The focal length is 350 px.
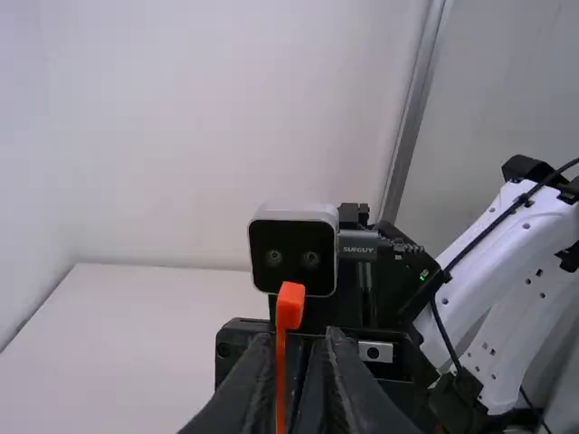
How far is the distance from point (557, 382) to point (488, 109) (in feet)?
3.423

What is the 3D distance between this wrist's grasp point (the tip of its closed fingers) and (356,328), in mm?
98

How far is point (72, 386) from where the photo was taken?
572mm

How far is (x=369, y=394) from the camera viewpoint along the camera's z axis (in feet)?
0.200

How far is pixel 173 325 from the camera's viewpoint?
735mm

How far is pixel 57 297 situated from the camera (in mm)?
764

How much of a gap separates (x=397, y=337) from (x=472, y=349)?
30.1 cm

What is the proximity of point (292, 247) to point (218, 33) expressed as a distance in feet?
2.400

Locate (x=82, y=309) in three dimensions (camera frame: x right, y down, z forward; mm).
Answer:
(-454, 189, 740)

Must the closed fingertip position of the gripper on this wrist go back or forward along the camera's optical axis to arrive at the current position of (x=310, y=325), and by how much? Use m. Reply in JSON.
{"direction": "forward", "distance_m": 0.087}

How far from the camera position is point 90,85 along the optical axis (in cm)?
75.5

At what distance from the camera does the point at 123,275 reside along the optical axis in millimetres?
876

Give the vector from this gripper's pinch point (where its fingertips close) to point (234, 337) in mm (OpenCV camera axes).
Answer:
(-32, 25, 83)

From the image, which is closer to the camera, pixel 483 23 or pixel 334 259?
pixel 334 259

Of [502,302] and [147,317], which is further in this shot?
[147,317]

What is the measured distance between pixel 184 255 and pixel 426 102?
0.730 metres

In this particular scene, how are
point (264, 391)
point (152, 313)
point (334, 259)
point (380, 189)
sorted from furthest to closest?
point (380, 189), point (152, 313), point (334, 259), point (264, 391)

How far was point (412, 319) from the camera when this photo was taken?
269 mm

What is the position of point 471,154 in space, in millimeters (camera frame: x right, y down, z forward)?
(459, -175, 925)

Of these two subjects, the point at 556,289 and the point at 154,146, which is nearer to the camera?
the point at 556,289

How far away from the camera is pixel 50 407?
53.5 centimetres

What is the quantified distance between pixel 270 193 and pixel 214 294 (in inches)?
11.24

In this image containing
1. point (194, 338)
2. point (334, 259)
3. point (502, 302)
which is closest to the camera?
point (334, 259)

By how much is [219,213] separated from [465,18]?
0.736m

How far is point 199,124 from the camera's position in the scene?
81.8 centimetres

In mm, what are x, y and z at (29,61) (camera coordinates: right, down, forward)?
(-522, -311, 682)

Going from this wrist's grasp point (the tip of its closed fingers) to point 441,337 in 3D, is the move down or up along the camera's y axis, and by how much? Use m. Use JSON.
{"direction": "down", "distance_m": 0.066}
